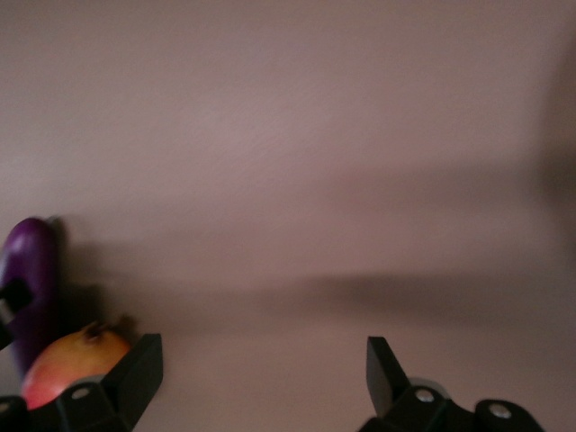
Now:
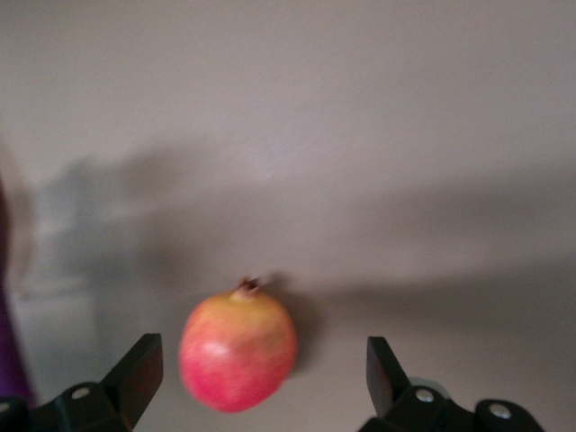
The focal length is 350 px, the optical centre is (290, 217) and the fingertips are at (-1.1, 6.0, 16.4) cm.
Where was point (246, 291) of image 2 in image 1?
[87, 339]
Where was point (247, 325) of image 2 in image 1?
[78, 370]
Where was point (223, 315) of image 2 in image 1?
[60, 361]
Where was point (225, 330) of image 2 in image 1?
[57, 375]
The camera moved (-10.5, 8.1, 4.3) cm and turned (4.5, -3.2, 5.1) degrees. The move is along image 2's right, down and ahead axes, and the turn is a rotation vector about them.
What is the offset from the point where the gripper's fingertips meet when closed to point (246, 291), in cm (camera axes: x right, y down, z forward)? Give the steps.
In image 1: (87, 339)
Lens distortion: small
Without the rotation = (87, 339) rotated by (-4.5, 3.2, -5.1) degrees = (119, 384)
Disparity in x = 119 − 246 = -127 px
Pixels from centre = 119 − 290 = -171 px
Depth = (focal length × move right − pixels from centre × move ahead) ÷ disparity = (350 × (-10.5) − (-171) × 4.3) ÷ (-127) = (-3675 − (-735.3)) ÷ (-127) = -2939.7 ÷ (-127) = 23.1 cm
Right of the camera = (x − centre x) × depth ÷ focal length = (246 − 290) × 23.1 ÷ 350 = -2.9 cm
Down from the camera = (y − centre y) × depth ÷ focal length = (291 − 217) × 23.1 ÷ 350 = 4.9 cm
Offset = (right, down, depth) − fingertips = (-2.9, 4.9, 23.1) − (-1.1, 6.0, 16.4) = (-1.8, -1.1, 6.7) cm
Between the fingers? no
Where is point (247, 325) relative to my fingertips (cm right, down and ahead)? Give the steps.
In image 1: (78, 370)
Lens distortion: small
Without the rotation = (78, 370) rotated by (-4.5, 3.2, -5.1) degrees = (112, 416)
Disparity in x = 112 − 247 = -135 px
Pixels from centre = 112 − 290 = -178 px
Depth = (focal length × move right − pixels from centre × move ahead) ÷ disparity = (350 × (-10.5) − (-178) × 4.3) ÷ (-135) = (-3675 − (-765.4)) ÷ (-135) = -2909.6 ÷ (-135) = 21.6 cm
Right of the camera = (x − centre x) × depth ÷ focal length = (247 − 290) × 21.6 ÷ 350 = -2.7 cm
Down from the camera = (y − centre y) × depth ÷ focal length = (325 − 217) × 21.6 ÷ 350 = 6.7 cm
Offset = (right, down, depth) − fingertips = (-2.7, 6.7, 21.6) − (-1.1, 6.0, 16.4) = (-1.6, 0.7, 5.2) cm
Between the fingers? no
